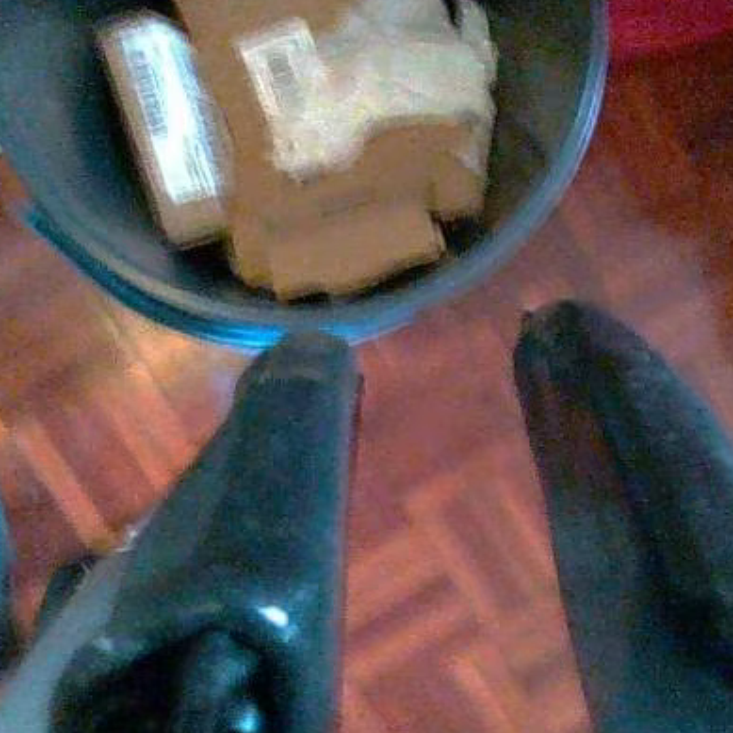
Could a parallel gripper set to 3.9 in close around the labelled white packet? yes
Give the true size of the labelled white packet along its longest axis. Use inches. ~5.4 in
